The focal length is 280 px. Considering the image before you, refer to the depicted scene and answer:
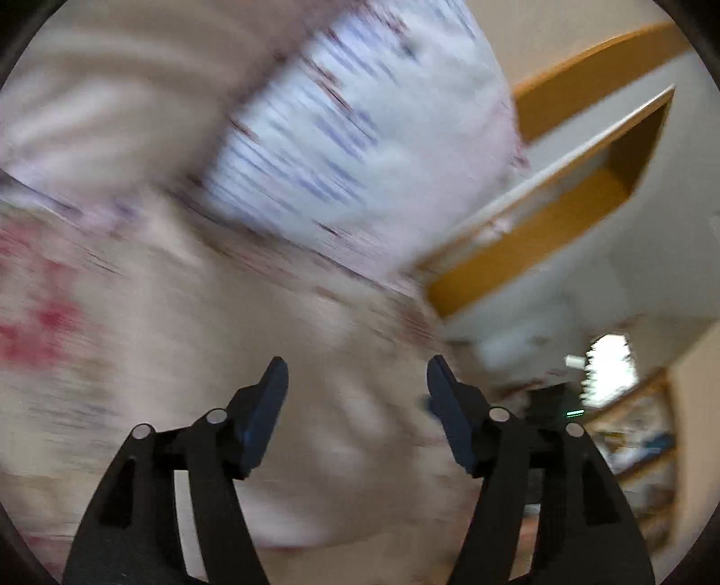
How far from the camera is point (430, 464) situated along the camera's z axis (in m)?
0.30

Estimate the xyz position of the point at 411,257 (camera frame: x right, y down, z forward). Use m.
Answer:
(0.085, -0.060, 0.438)

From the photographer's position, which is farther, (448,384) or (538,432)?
(448,384)

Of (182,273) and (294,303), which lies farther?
(294,303)

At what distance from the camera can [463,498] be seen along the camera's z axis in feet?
0.99

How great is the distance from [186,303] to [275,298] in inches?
3.84

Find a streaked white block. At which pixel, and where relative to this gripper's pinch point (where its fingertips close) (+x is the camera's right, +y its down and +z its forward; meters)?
(351, 135), offset (-0.007, -0.195, 0.115)

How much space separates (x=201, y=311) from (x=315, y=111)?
20.6cm

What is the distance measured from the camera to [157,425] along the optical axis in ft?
0.40

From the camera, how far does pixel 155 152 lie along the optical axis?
0.476 ft

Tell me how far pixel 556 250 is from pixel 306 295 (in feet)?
5.31

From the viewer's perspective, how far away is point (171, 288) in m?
0.18

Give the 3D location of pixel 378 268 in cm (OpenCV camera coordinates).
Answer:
(3.2, -4.1, 44.4)

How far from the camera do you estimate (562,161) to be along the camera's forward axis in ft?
1.79

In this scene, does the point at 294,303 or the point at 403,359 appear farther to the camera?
the point at 403,359

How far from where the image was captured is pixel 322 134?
0.23 meters

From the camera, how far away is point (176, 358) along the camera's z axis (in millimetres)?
160

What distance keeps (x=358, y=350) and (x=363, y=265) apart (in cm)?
14.7
